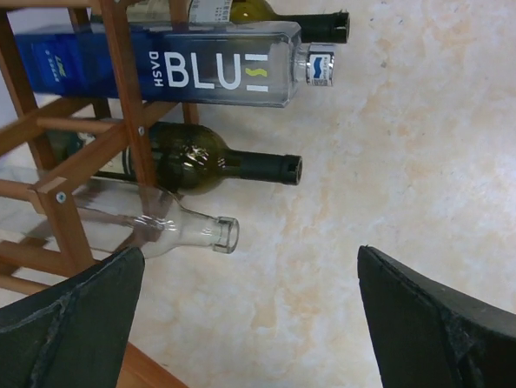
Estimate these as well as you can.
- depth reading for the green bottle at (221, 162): 0.37 metres
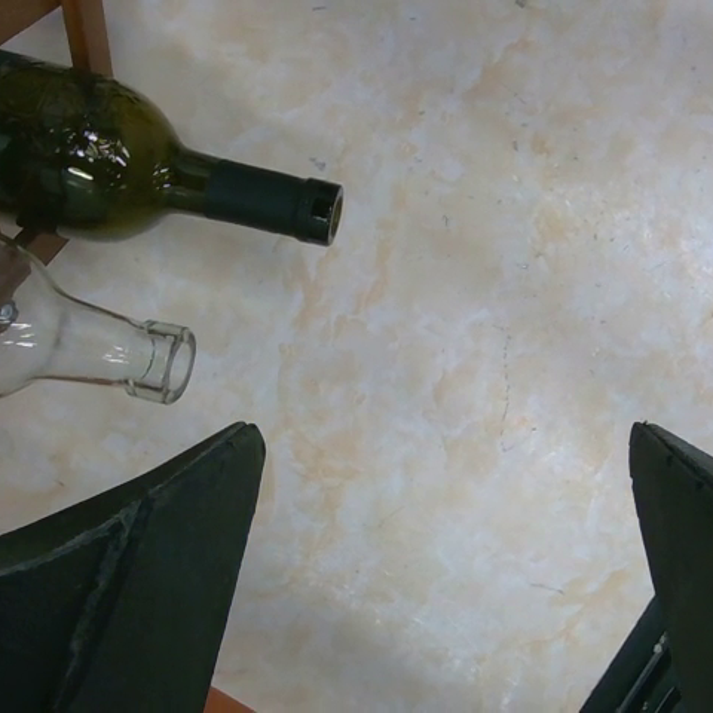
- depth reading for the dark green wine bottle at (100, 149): 0.27 metres
